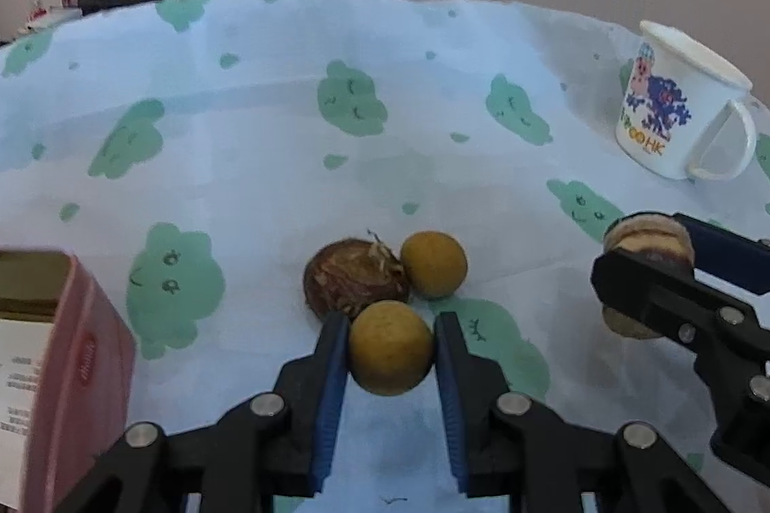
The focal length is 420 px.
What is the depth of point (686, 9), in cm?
84.6
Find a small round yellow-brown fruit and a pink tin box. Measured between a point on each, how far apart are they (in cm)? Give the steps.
Small round yellow-brown fruit: pixel (391, 356), depth ≈ 10.4 cm
Pink tin box: pixel (82, 367), depth ≈ 9.2 cm
Difference across the image ≈ 9.1 cm
Depth difference = 10.4 - 9.2 = 1.2 cm
Straight-line distance = √(difference across the image² + depth difference²) = √(9.1² + 1.2²) = 9.2 cm
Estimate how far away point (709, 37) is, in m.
0.860
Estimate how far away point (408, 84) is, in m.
0.281
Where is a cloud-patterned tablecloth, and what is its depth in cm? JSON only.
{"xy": [265, 134], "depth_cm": 23.3}
